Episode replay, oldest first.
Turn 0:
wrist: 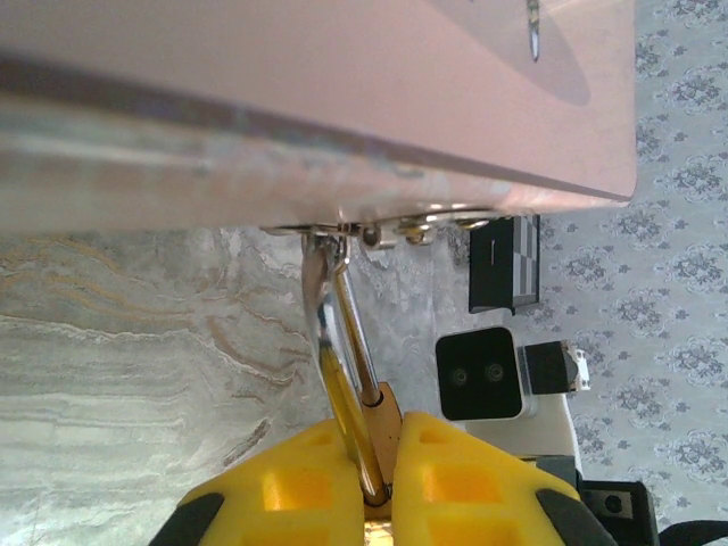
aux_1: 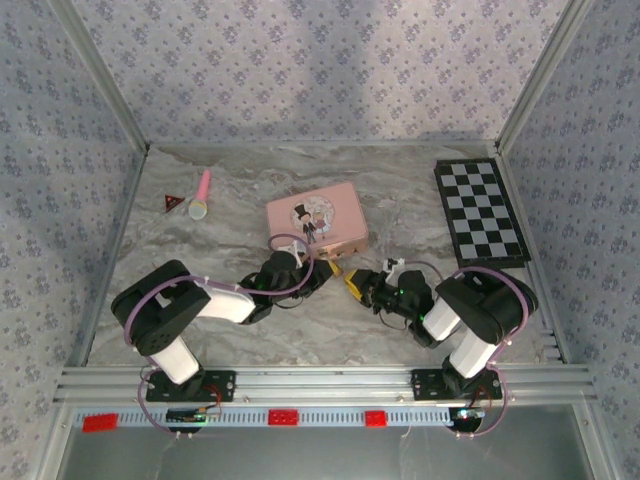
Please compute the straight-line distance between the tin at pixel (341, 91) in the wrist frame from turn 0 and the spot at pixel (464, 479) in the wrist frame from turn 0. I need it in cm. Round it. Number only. 6
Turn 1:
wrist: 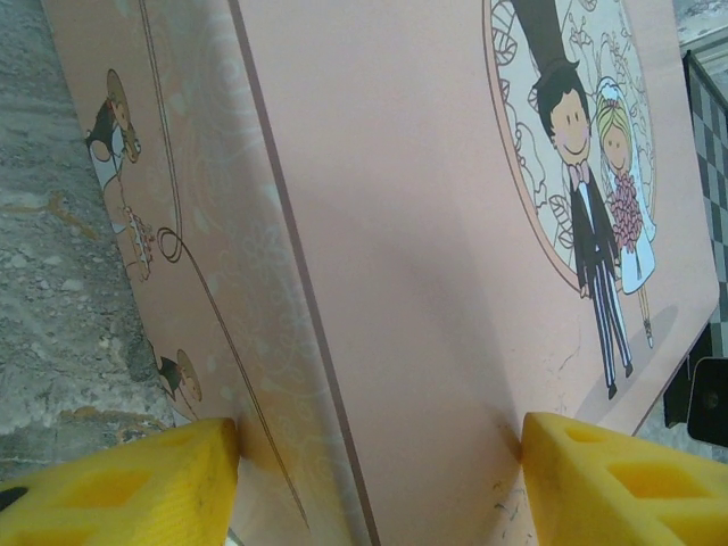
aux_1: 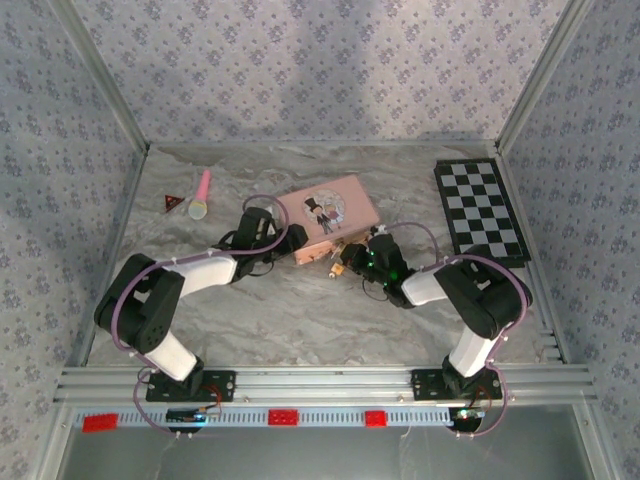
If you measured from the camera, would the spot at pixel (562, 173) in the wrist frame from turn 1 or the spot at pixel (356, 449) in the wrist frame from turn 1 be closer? spot at pixel (356, 449) in the wrist frame from turn 1
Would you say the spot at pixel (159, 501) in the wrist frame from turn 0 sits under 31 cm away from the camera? yes
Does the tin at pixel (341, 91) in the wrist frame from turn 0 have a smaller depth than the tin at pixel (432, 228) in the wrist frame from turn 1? yes
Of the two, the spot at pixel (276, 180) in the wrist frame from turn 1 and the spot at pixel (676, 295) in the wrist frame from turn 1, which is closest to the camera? spot at pixel (276, 180) in the wrist frame from turn 1
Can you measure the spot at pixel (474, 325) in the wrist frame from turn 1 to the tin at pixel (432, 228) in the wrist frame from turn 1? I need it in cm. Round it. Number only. 2
